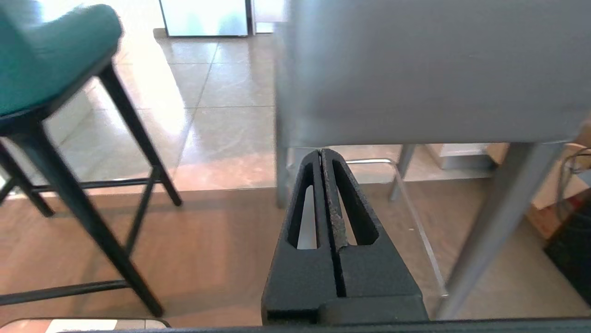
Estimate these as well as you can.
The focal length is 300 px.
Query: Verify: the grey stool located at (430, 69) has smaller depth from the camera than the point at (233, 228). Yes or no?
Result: yes
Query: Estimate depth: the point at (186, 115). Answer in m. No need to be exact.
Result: The depth is 1.44 m.
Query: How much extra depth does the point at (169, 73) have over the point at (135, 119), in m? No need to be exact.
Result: Approximately 1.08 m.
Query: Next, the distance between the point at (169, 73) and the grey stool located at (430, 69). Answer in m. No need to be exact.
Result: 1.83 m or so.
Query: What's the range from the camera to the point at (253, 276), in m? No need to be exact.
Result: Its depth is about 0.81 m.
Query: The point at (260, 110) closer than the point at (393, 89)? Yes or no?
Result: no
